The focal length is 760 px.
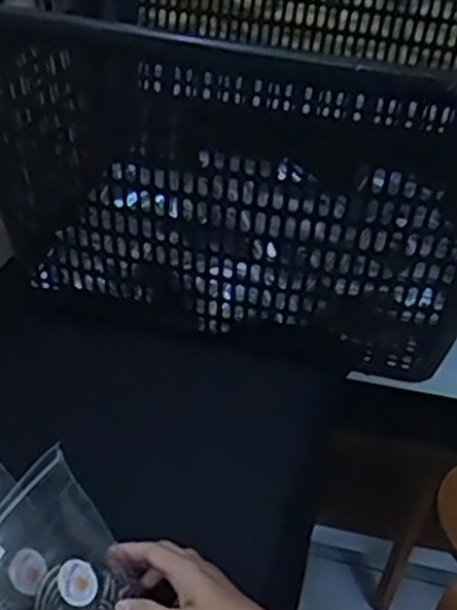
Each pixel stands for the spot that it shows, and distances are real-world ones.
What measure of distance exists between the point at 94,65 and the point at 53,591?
1.310ft

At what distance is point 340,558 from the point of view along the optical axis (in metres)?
1.56

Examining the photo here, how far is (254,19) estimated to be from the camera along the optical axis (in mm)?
978

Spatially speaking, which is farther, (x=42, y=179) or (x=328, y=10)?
(x=328, y=10)

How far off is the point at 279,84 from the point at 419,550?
3.922 feet

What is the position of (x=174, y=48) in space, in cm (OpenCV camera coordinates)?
(-4.1, -18.8, 58.8)

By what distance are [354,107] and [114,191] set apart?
226mm

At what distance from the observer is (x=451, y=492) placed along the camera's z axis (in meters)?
1.14

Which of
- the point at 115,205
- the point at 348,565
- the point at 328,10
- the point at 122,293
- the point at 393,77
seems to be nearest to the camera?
the point at 393,77

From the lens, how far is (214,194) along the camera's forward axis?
661mm

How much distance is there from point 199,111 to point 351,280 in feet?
0.65

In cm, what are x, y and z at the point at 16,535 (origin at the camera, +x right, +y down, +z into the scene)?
(-13.9, 15.2, 48.1)

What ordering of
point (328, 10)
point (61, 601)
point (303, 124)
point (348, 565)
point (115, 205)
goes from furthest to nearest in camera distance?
point (348, 565) > point (328, 10) > point (115, 205) > point (303, 124) > point (61, 601)

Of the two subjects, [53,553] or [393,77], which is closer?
[53,553]

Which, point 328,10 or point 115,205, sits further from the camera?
point 328,10

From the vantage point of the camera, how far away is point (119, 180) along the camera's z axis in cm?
67.5

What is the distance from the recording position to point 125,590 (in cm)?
48.9

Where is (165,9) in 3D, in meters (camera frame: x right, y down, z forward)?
(-0.080, -0.364, 0.993)

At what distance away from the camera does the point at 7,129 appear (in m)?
0.68

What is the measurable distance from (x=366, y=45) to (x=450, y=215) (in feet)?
1.23

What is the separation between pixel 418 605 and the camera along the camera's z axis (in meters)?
1.52

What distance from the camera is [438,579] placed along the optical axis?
1.52 m

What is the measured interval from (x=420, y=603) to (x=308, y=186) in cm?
118.9
